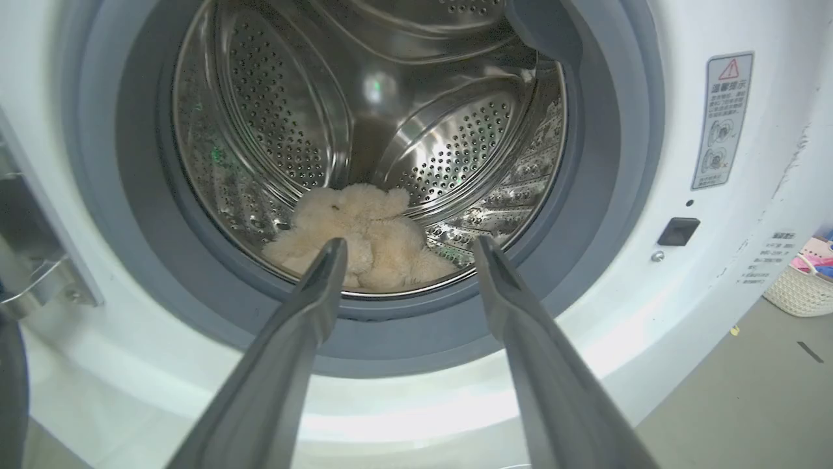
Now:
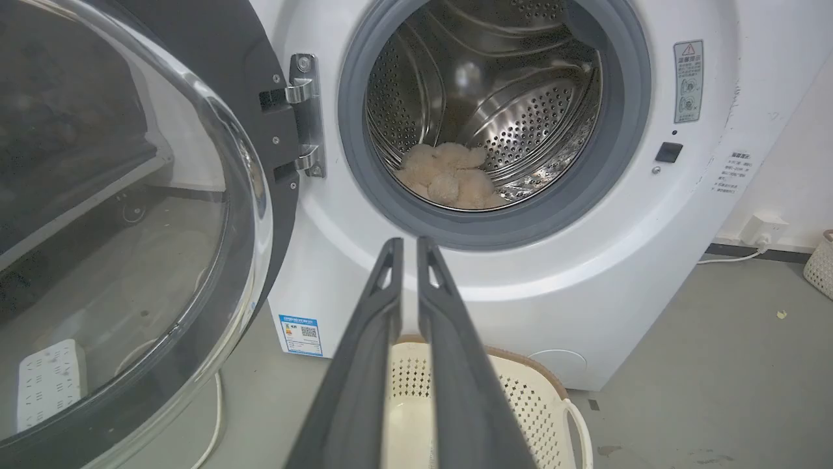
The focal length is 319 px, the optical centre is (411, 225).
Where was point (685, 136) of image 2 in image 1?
[704, 207]
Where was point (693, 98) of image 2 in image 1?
[724, 150]
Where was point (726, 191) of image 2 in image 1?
[754, 282]
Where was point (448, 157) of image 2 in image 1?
[355, 208]
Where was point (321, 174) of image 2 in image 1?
[91, 300]
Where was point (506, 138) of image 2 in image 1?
[437, 165]
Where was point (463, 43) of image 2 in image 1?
[369, 47]
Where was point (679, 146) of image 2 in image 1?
[694, 222]
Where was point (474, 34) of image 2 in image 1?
[382, 33]
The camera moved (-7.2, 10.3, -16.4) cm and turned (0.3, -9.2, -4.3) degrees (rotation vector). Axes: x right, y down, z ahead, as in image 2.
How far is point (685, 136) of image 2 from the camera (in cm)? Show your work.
In image 1: (704, 207)
Lens distortion: too large to triangulate
Depth ≈ 33.5 cm
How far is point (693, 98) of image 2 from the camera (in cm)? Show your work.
In image 1: (724, 150)
Lens distortion: too large to triangulate
Depth ≈ 31.4 cm
